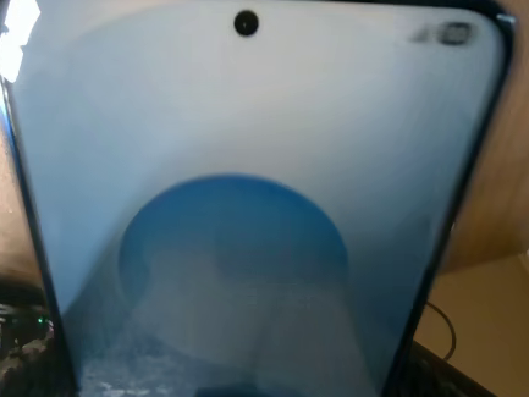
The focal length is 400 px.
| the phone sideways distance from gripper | right: 0.1 inches |
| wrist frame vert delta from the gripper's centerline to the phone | up: 2.2 inches |
